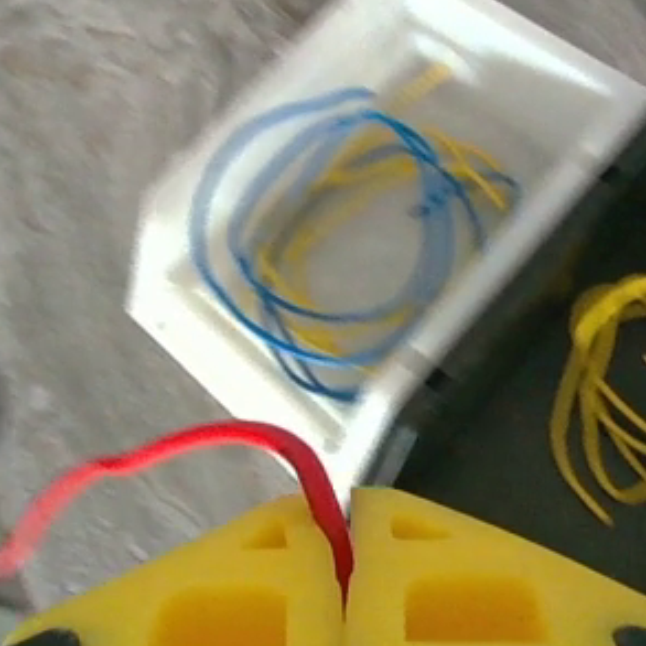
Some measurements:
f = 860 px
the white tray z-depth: 340mm.
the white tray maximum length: 186mm.
